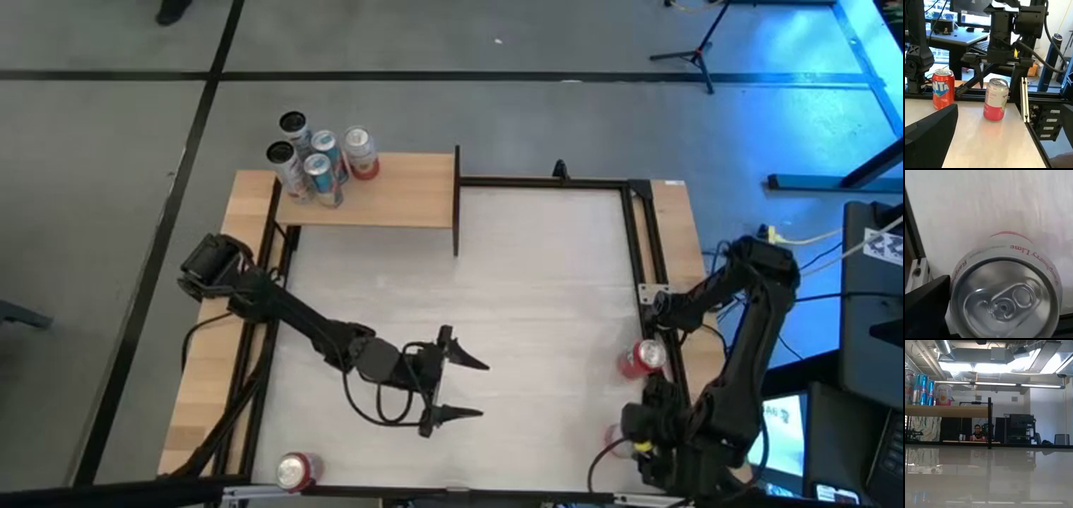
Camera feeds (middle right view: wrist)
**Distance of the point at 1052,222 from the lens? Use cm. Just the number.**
19.1

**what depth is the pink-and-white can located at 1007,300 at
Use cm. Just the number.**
8.7

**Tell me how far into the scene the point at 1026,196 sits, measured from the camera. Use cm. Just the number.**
19.0

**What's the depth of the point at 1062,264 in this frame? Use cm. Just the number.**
19.8

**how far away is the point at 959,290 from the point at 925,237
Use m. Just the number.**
0.143

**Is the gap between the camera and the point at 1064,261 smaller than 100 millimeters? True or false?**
False

